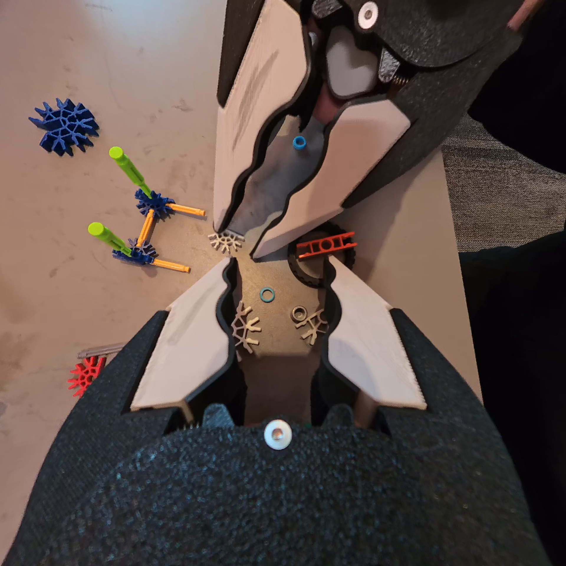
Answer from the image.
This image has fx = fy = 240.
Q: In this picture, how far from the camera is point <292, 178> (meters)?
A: ~0.169 meters
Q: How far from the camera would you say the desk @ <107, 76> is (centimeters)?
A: ~16.8 centimeters
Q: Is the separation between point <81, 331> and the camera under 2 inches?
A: no
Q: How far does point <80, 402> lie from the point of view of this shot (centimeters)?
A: ~6.2 centimeters
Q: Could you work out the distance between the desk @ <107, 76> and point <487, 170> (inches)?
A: ~56.6 inches
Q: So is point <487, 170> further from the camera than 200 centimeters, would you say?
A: no
